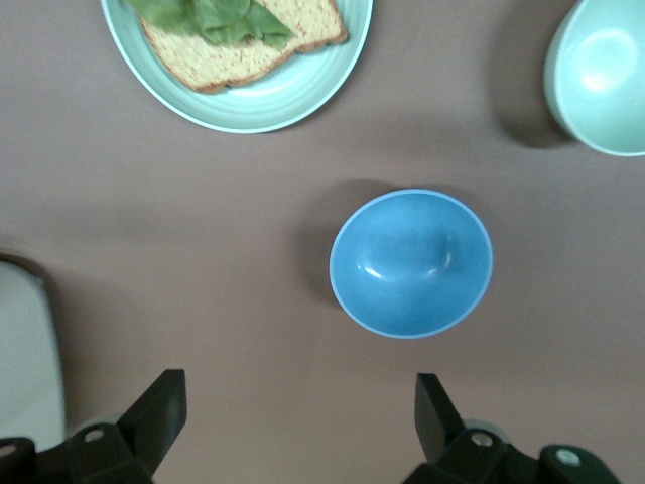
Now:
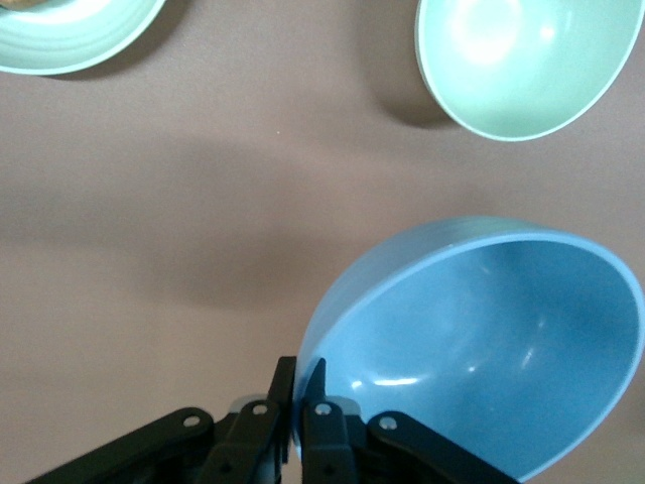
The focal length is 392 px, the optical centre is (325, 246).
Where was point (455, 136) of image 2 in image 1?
[573, 154]
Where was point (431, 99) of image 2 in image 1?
[551, 124]
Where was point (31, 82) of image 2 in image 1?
[239, 136]
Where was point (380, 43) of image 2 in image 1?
[507, 84]
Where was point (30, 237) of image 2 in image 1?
[225, 253]
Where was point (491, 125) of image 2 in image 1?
[612, 143]
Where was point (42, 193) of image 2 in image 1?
[237, 218]
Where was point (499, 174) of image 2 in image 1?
[613, 184]
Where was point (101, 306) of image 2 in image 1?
[272, 307]
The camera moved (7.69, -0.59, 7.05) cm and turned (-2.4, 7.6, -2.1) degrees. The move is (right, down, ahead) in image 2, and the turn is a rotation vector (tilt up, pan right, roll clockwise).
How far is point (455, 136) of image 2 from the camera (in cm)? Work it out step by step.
Match in image 1: (573, 154)
Lens distortion: small
Without the rotation = (573, 154) rotated by (2.4, -7.6, 2.1) degrees = (511, 151)
Disparity in x = 511 - 455 = 56 px
Pixels from centre = 511 - 325 = 186 px
Depth = (focal length · move right - pixels from centre · move ahead) / disparity = (392 · 7.69 - 186 · 7.05) / 56 = (3014.48 - 1311.3) / 56 = 1703.18 / 56 = 30.4 cm
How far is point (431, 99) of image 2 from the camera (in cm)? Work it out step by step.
Match in image 1: (551, 124)
Lens distortion: small
Without the rotation = (551, 124) rotated by (2.4, -7.6, 2.1) degrees = (493, 121)
Disparity in x = 493 - 431 = 62 px
Pixels from centre = 493 - 325 = 168 px
Depth = (focal length · move right - pixels from centre · move ahead) / disparity = (392 · 7.69 - 168 · 7.05) / 62 = (3014.48 - 1184.4) / 62 = 1830.08 / 62 = 29.5 cm
